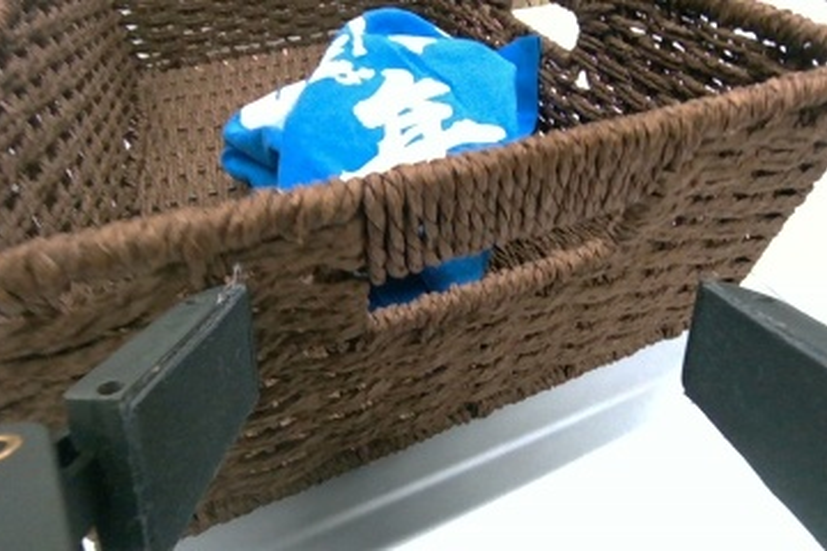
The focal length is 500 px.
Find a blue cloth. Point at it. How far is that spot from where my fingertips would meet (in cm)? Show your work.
Where the fingertips would meet: at (461, 308), depth ~ 11.4 cm
Blue cloth: at (412, 97), depth ~ 19.3 cm
Ahead = object depth - fingertip depth = 19.3 - 11.4 = 7.9 cm
Right of the fingertips ~ -1.2 cm
Down from the fingertips ~ -7.7 cm
Distance = sqrt(ahead**2 + right**2 + down**2) = sqrt(7.9**2 + (-1.2)**2 + (-7.7)**2) = 11.1 cm
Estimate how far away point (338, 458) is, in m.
0.167
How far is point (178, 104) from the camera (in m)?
0.359
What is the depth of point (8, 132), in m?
0.158
